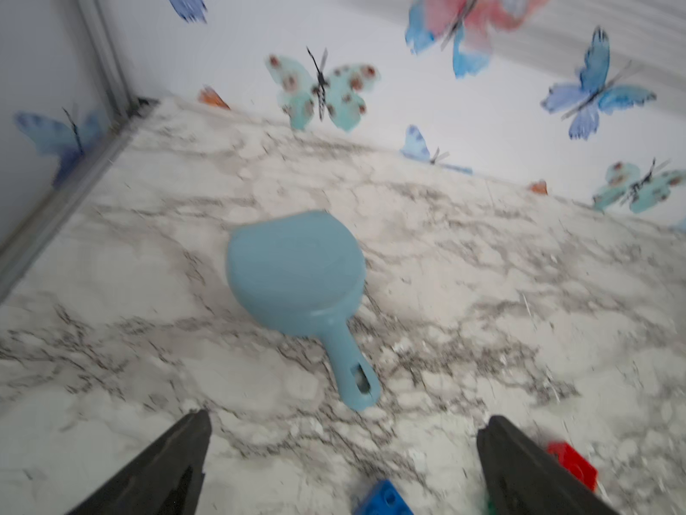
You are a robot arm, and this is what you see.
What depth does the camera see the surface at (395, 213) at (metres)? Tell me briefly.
That's 0.389 m.

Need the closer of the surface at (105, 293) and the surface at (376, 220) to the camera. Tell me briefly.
The nearer one is the surface at (105, 293).

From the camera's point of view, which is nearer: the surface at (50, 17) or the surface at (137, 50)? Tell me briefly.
The surface at (50, 17) is nearer.

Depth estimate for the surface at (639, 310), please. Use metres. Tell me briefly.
Estimated at 0.398 m.

